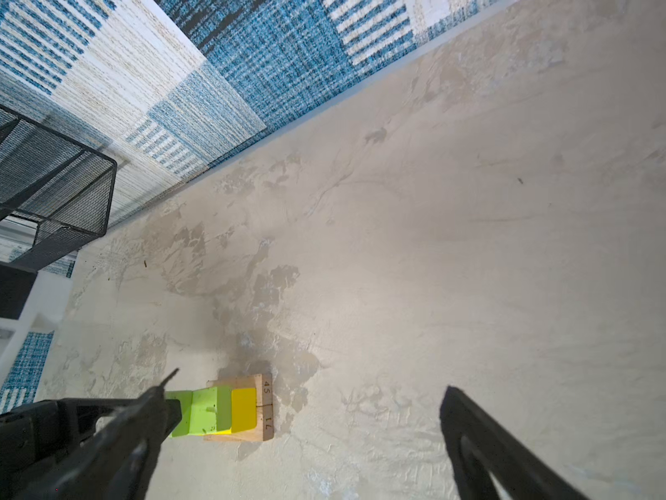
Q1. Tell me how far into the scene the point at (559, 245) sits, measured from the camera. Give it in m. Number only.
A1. 0.197

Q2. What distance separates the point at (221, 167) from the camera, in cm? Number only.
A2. 41.7

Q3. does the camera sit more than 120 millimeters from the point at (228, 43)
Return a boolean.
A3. true

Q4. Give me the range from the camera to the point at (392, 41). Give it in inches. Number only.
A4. 12.7

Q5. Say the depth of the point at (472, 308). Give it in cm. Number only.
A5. 20.7

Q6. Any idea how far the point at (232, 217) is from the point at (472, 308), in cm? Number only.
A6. 29.0

